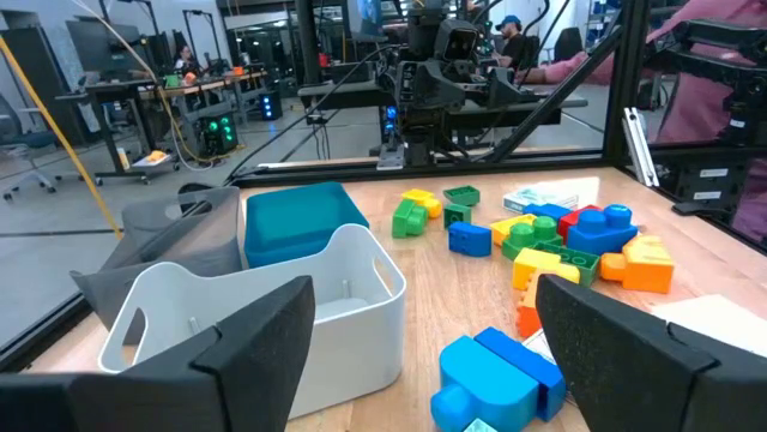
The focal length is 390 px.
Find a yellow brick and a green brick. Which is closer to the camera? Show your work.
Yellow brick: pixel (501, 227), depth ≈ 47.0 cm
Green brick: pixel (411, 215), depth ≈ 52.6 cm
Depths: 47.0 < 52.6
Answer: yellow brick
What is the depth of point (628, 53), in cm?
64.0
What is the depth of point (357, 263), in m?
0.37
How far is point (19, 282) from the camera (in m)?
2.15
